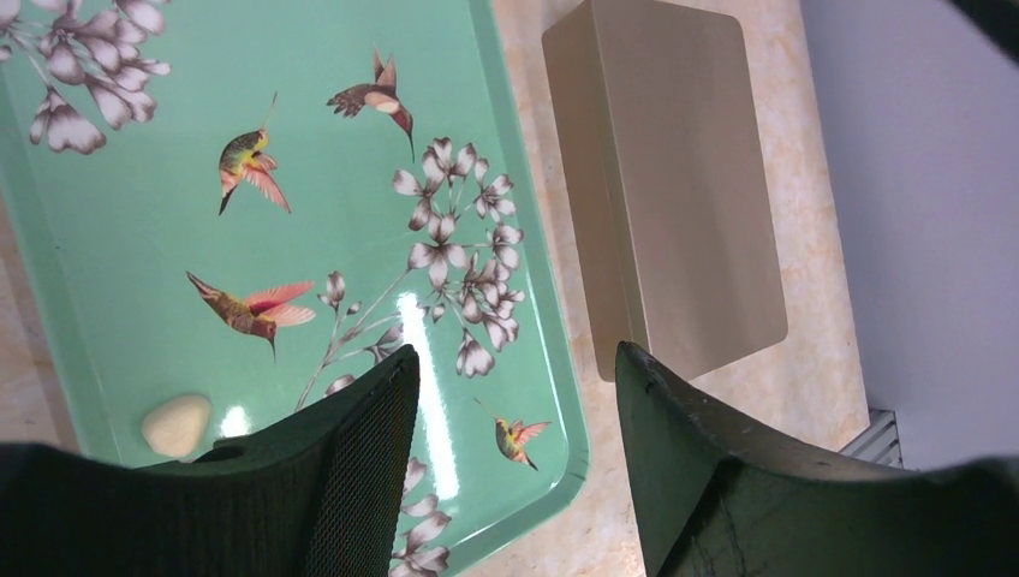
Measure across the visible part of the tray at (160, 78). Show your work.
Physical size ≈ 31.9 cm
Edge pixels: (33, 287), (554, 287)
Size in the image = 554 − 33 = 521 px
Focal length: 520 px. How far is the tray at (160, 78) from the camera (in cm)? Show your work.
Depth = focal length × physical size ÷ size in the image = 520 × 31.9 ÷ 521 = 31.8 cm
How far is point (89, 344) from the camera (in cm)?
26.6
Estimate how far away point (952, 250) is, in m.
0.678
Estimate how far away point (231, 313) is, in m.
0.303
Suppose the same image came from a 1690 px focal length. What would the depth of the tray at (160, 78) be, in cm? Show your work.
Depth = focal length × physical size ÷ size in the image = 1690 × 31.9 ÷ 521 = 103.5 cm
